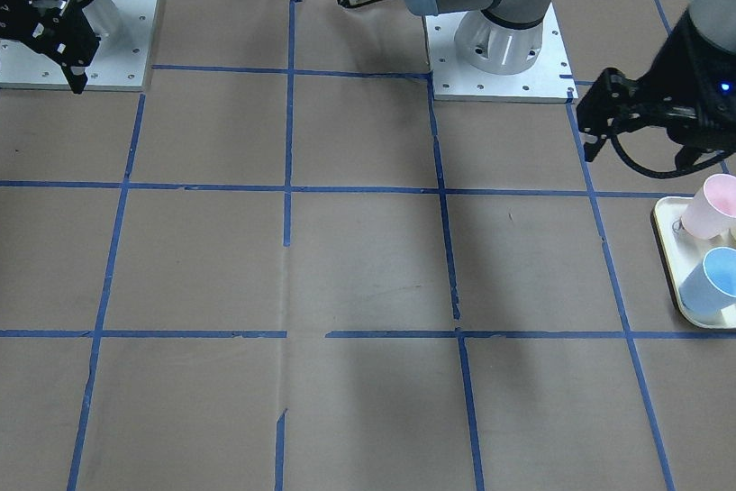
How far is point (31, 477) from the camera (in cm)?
74.8
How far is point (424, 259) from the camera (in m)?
0.919
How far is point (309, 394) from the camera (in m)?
0.814
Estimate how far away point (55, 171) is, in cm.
96.3
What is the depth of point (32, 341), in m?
0.831
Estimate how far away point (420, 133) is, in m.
1.038
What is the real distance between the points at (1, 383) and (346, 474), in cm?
45.4
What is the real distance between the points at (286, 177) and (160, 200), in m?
0.195
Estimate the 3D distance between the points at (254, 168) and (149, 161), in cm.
16.5
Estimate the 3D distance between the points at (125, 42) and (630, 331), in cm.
92.9
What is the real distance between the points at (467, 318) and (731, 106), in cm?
48.4
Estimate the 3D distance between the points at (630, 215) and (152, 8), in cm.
89.0
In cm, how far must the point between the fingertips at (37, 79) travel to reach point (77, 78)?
5.7
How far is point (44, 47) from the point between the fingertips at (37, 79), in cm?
7.7
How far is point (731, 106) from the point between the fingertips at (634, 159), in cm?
18.6
